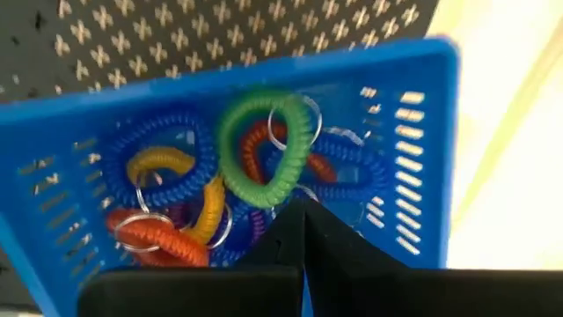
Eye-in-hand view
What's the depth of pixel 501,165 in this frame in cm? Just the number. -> 34.8
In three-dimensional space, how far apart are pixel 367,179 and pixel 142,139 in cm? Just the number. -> 11.5
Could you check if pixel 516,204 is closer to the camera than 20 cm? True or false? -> False
